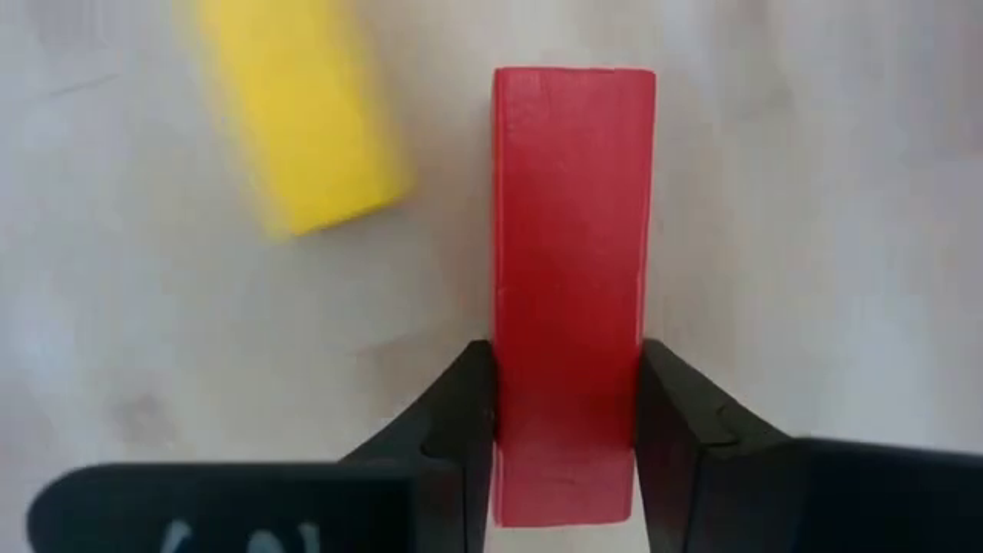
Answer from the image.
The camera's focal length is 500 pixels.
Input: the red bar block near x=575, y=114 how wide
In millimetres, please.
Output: 26 millimetres.
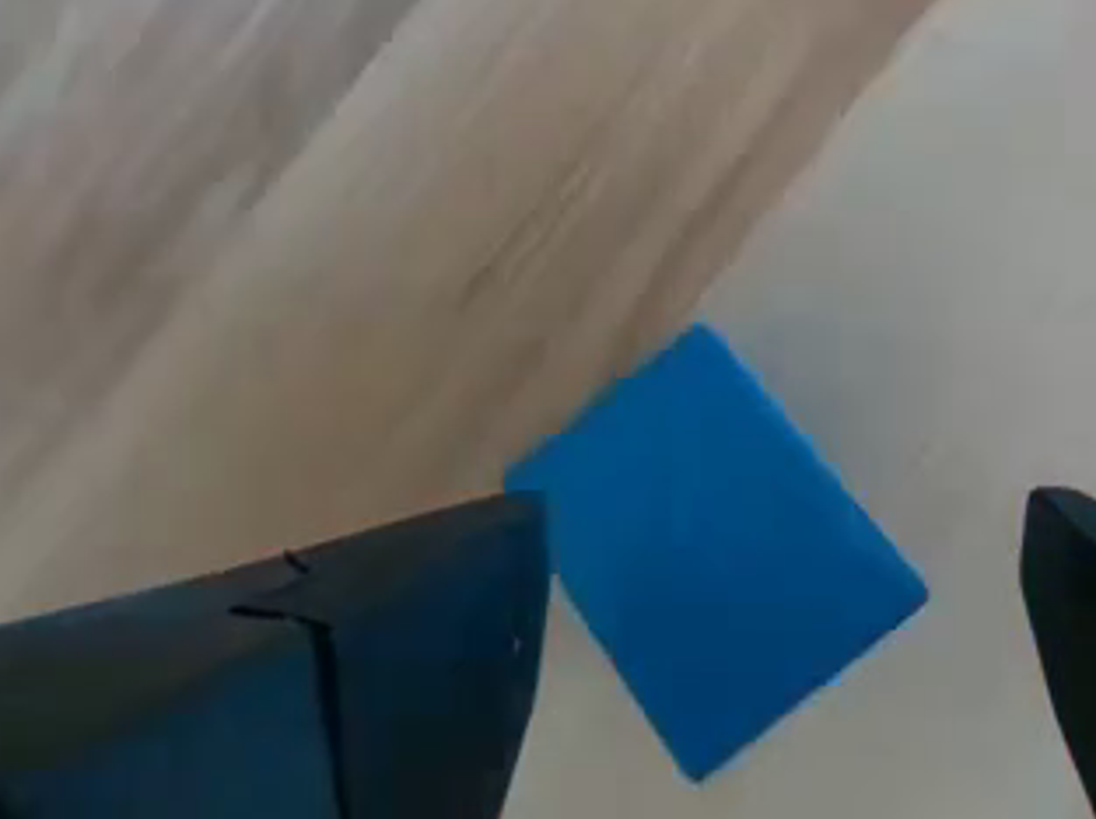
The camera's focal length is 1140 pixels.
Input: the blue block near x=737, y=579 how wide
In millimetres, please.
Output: 37 millimetres.
